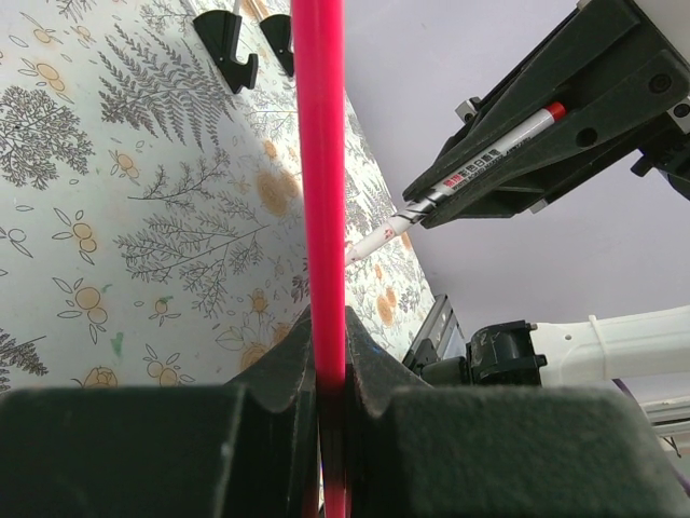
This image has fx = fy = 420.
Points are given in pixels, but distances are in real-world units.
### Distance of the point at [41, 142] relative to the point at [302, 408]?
0.22 m

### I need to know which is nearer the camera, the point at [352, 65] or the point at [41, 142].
The point at [41, 142]

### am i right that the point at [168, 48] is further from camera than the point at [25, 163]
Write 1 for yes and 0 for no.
1

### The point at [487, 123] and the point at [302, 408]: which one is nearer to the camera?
The point at [302, 408]

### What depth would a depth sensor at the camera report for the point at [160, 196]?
0.27 m

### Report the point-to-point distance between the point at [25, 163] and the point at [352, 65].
0.65 m

